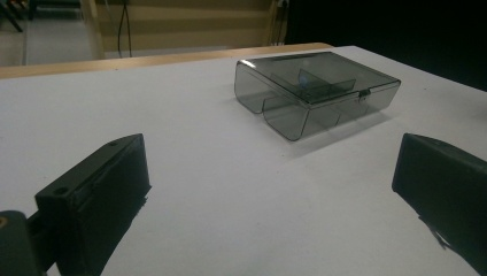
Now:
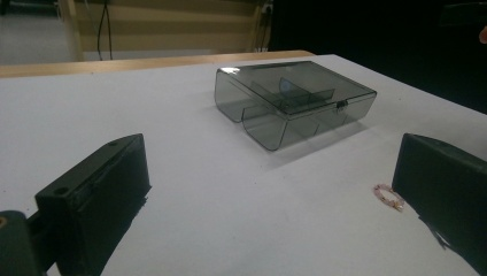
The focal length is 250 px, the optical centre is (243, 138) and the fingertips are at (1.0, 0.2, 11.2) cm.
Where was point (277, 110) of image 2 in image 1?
[298, 100]
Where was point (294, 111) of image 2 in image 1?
[315, 100]
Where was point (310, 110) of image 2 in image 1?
[331, 100]
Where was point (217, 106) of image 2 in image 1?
[237, 98]
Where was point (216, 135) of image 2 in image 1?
[237, 126]
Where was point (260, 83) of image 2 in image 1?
[279, 75]
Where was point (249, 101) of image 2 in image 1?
[270, 92]
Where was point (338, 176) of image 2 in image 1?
[361, 166]
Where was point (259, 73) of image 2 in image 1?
[278, 64]
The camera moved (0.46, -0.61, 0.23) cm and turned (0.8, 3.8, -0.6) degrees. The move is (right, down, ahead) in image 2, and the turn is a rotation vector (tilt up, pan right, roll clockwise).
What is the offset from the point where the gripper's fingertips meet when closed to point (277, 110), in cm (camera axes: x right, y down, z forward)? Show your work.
Match in image 1: (298, 100)
Lens distortion: small
Without the rotation = (298, 100) rotated by (-0.8, -3.8, 0.6) degrees = (281, 104)
Parallax in y = 104 - 110 = -6 px, too small to triangulate
Depth ≈ 23.8 cm
Right of the camera = (x - centre x) · depth / focal length = (277 - 243) · 23.8 / 250 = 3.2 cm
Down from the camera = (y - centre y) · depth / focal length = (110 - 138) · 23.8 / 250 = -2.7 cm
From the fingertips = (right, down, depth) - fingertips = (3.2, -2.7, 23.8) - (1.0, 0.2, 11.2) = (2.2, -2.9, 12.6) cm
Between the fingers? no
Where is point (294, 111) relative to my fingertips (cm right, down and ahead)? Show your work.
Match in image 1: (315, 100)
Lens distortion: small
Without the rotation = (315, 100) rotated by (-0.8, -3.8, 0.6) degrees = (298, 105)
Parallax in y = 105 - 111 = -6 px, too small to triangulate
Depth ≈ 23.9 cm
Right of the camera = (x - centre x) · depth / focal length = (294 - 243) · 23.9 / 250 = 4.9 cm
Down from the camera = (y - centre y) · depth / focal length = (111 - 138) · 23.9 / 250 = -2.6 cm
From the fingertips = (right, down, depth) - fingertips = (4.9, -2.6, 23.9) - (1.0, 0.2, 11.2) = (3.9, -2.8, 12.7) cm
Between the fingers? no
